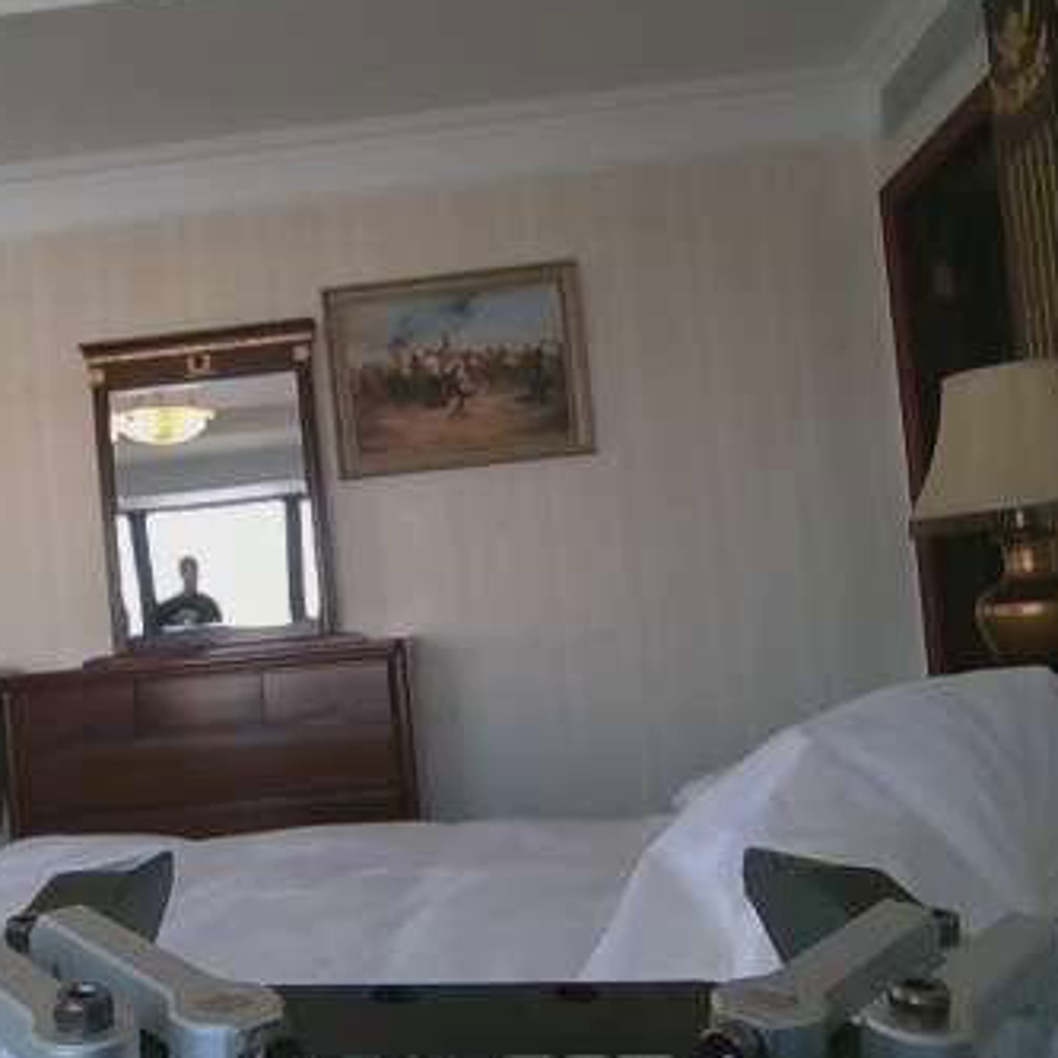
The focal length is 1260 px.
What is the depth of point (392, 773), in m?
3.404
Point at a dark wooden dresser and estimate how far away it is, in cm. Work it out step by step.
Position in the image: (236, 738)
Edge pixels: (8, 760), (406, 725)
Size in pixels = √((406 - 8)² + (760 - 725)²) = 400 px
Actual size ≈ 111.5 cm
Distance from the camera = focal length × actual size / size in pixels = 1260 × 111.5 / 400 = 351.2 cm
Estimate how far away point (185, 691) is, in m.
3.446
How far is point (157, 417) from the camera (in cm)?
390.1
